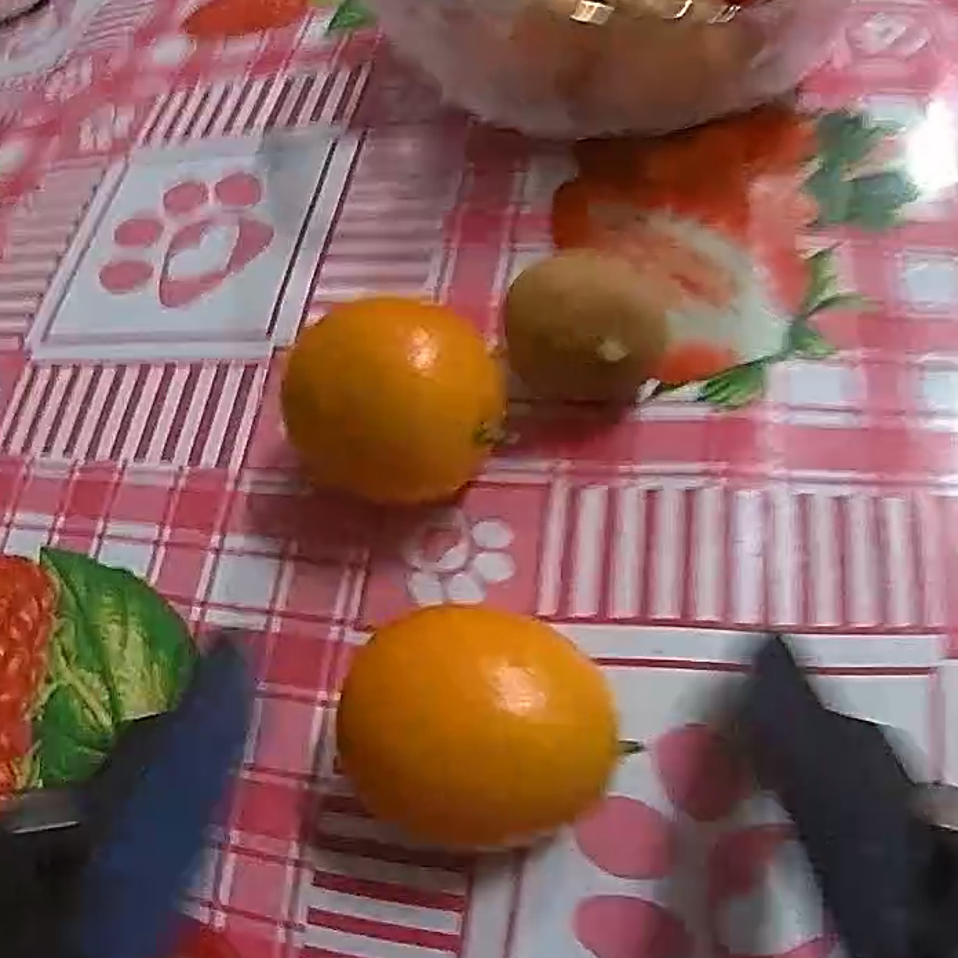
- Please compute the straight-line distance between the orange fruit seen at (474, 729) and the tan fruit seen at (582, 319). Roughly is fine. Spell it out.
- Seven centimetres.
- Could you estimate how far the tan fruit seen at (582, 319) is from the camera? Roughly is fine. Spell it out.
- Fourteen centimetres.
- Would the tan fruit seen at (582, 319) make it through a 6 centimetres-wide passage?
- Yep.
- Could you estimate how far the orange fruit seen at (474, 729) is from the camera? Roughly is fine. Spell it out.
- Ten centimetres.
